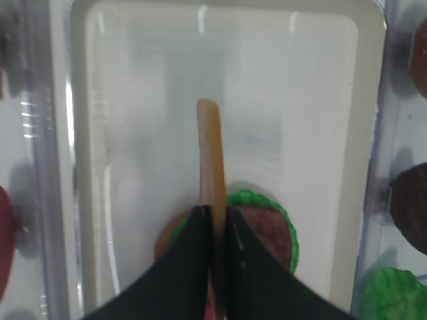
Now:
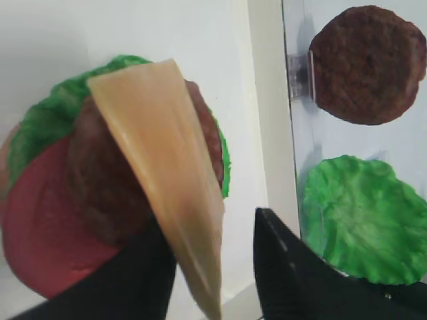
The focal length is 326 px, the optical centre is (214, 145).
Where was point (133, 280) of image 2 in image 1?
on the gripper
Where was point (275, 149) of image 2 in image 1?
[345, 250]
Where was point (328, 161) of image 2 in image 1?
[394, 270]
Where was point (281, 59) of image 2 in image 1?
[363, 188]
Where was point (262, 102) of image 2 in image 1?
[342, 212]
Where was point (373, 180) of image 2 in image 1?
[425, 302]
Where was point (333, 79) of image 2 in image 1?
[410, 209]
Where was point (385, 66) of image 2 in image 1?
out of view
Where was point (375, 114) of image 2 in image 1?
out of view
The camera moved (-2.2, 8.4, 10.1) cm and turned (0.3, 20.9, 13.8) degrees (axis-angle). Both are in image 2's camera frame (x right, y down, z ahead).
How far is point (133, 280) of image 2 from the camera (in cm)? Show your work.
In image 1: it moves with the camera, so can't triangulate
Depth ≈ 7.2 cm
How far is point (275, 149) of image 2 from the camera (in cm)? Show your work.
In image 1: (345, 250)
Lens distortion: small
With the camera's turn undone = (345, 250) rotated by (-0.3, -20.9, -13.8) degrees = (240, 225)
Parallax in y = 225 − 149 = 76 px
Pixels from centre = 225 − 145 = 80 px
Depth = (focal length × move down − pixels from centre × move ahead) / parallax = (326 × 8.4 − 80 × 10.1) / 76 = (2738.4 − 808) / 76 = 1930.4 / 76 = 25.4 cm
